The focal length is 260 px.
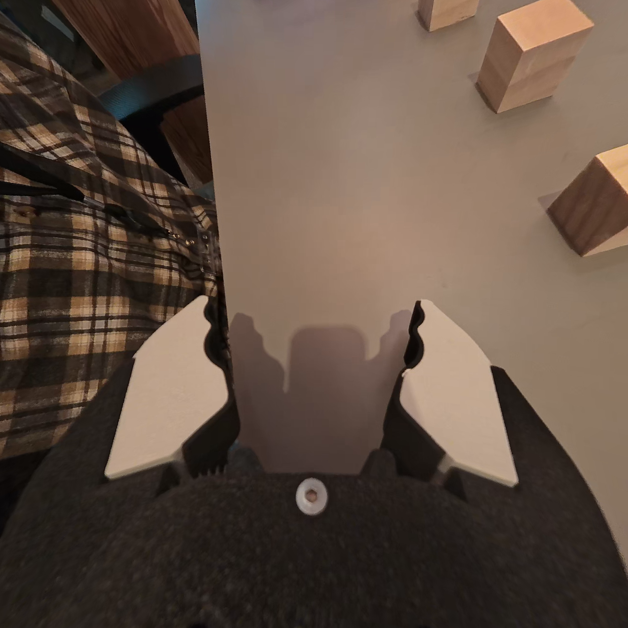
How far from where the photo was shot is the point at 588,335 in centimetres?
14.0

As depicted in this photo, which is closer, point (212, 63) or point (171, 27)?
point (212, 63)

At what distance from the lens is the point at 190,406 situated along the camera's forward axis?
0.228ft

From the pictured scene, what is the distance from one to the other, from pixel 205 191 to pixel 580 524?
1.678ft

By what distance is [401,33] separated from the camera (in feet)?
0.80

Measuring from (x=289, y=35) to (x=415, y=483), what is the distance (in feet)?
1.33

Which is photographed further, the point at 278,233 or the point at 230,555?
the point at 278,233

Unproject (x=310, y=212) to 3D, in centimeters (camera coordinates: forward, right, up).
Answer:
(20.6, -0.3, 7.9)

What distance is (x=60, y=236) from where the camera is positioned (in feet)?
0.65

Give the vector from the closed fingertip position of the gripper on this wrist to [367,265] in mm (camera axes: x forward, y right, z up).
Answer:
(38, 37, 24)

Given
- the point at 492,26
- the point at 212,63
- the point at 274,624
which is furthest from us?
the point at 212,63

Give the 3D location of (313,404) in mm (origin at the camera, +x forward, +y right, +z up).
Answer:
(161, 0, -55)

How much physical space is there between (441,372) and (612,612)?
50 millimetres

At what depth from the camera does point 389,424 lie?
7.6 centimetres

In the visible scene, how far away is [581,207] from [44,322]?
0.34 m

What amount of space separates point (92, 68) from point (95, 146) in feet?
8.96

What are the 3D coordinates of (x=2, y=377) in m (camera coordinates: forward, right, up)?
(0.162, -0.192, -0.039)

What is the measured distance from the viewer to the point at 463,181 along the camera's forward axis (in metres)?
0.18

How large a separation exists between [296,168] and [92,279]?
187 millimetres

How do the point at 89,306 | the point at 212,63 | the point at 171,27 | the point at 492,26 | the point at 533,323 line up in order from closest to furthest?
1. the point at 533,323
2. the point at 89,306
3. the point at 492,26
4. the point at 212,63
5. the point at 171,27

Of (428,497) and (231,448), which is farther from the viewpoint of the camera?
(231,448)

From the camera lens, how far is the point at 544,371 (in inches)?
5.50

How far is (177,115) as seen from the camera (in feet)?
2.22

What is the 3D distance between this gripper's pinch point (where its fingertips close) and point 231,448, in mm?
106

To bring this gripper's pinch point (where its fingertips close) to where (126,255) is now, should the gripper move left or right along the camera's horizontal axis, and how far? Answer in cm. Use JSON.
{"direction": "left", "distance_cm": 16.6}

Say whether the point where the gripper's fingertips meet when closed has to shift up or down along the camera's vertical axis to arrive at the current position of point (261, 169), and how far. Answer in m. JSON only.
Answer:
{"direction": "up", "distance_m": 0.118}

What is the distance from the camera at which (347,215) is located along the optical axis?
19.7 centimetres
